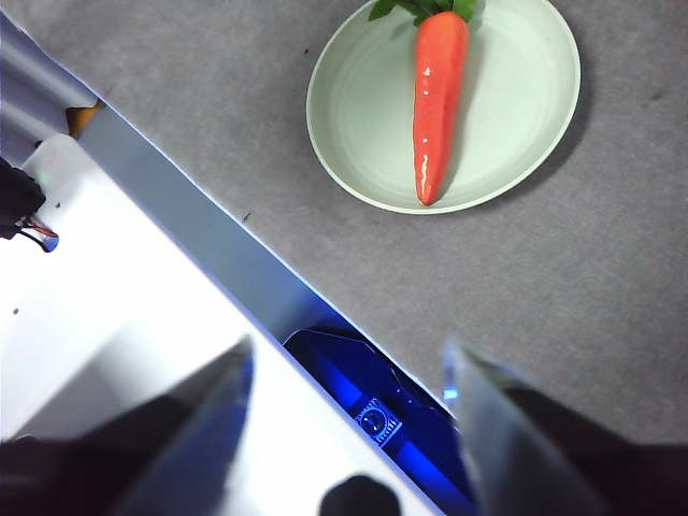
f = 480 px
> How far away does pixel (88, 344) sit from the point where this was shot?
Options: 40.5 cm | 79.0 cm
40.5 cm
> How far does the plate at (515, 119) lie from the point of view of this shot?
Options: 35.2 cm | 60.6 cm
35.2 cm
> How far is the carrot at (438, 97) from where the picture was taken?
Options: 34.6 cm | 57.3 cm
34.6 cm
